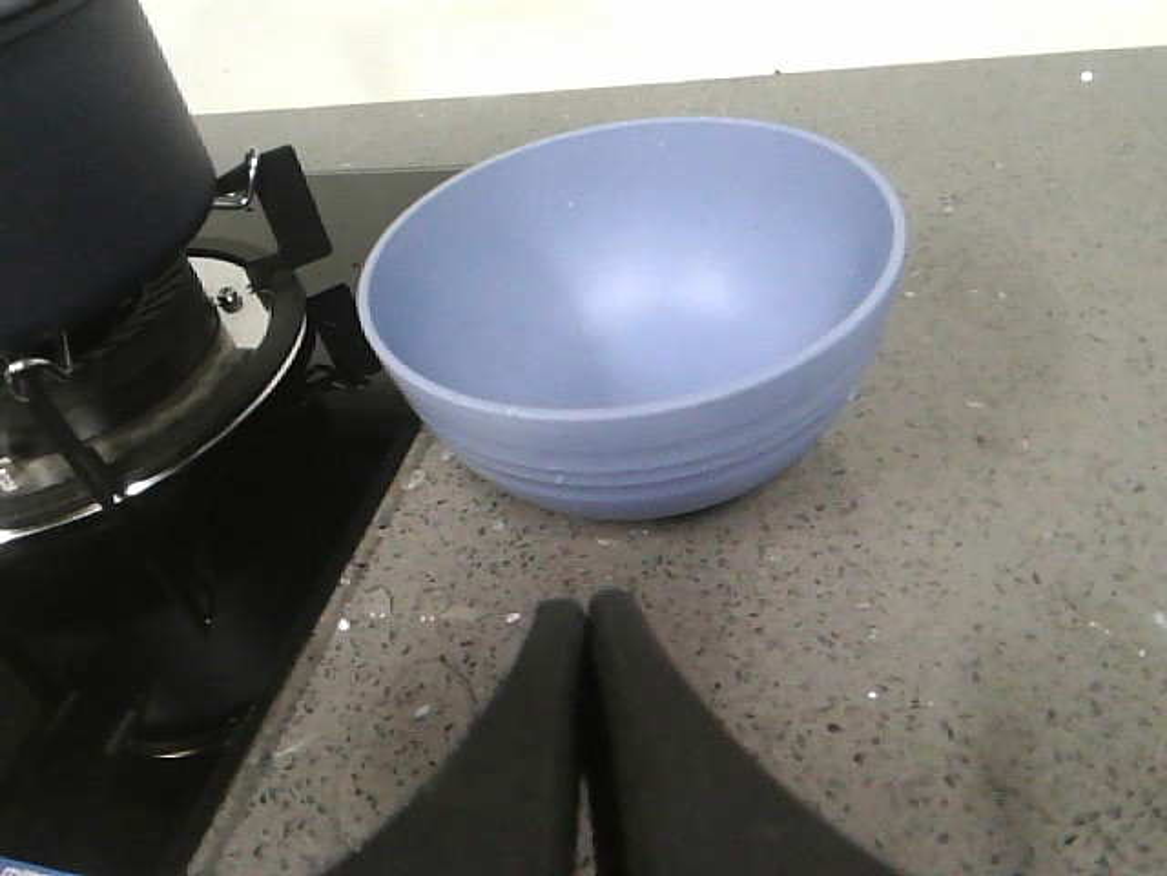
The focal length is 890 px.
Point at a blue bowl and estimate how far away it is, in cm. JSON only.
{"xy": [629, 311], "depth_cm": 31.5}
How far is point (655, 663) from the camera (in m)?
0.09
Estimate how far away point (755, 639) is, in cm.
22.9
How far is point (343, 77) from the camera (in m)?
0.56
